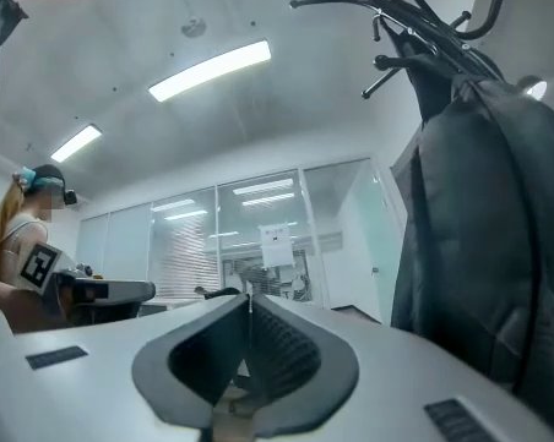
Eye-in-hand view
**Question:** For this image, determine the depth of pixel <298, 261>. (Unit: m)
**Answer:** Close to 2.00 metres.

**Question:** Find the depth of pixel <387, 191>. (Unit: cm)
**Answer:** It's roughly 202 centimetres from the lens.

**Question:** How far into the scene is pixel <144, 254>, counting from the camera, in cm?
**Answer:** About 224 centimetres from the camera.

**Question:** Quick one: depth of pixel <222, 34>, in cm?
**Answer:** Roughly 153 centimetres from the viewpoint.

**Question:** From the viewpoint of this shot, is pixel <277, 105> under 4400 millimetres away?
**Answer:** Yes.

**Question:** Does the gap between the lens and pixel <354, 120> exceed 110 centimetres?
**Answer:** Yes.

